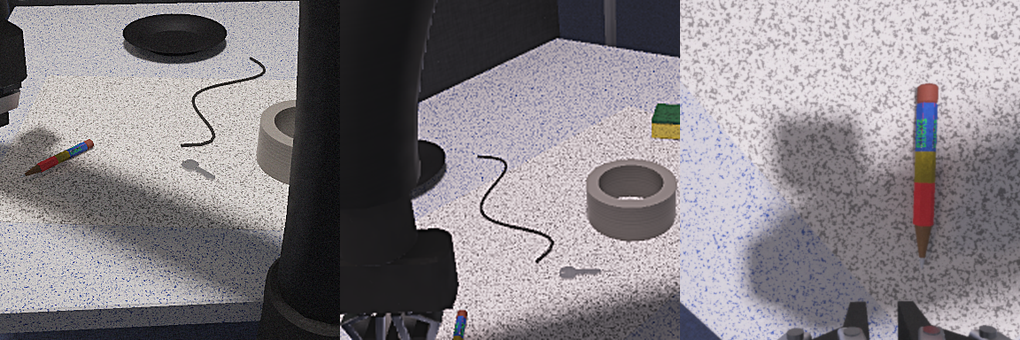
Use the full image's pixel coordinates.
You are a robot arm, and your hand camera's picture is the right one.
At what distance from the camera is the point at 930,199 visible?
0.17m

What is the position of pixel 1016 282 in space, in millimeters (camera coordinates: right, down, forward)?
(91, 61, 176)

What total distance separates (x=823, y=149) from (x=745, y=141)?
44 millimetres

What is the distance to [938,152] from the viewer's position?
17.8 centimetres

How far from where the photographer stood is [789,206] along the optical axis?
184 millimetres

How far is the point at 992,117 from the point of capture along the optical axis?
6.90 inches

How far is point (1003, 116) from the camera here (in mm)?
175

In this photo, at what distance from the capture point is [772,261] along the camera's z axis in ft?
0.61

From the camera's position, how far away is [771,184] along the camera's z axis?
0.18 m

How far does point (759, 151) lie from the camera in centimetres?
18.4

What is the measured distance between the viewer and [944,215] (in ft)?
0.58

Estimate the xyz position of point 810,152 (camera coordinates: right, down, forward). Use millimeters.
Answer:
(-22, -9, 182)

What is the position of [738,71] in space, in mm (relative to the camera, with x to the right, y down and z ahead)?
(-61, -54, 184)
